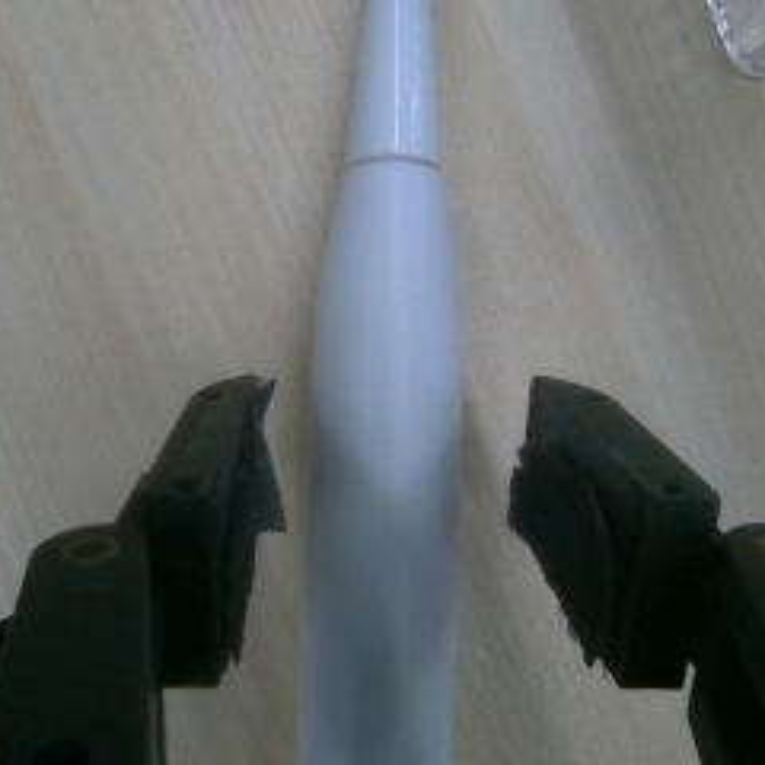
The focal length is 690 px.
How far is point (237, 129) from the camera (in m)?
0.123
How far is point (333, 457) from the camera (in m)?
0.096
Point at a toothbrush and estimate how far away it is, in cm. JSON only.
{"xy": [380, 632], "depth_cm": 9.3}
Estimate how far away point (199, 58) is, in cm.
12.3
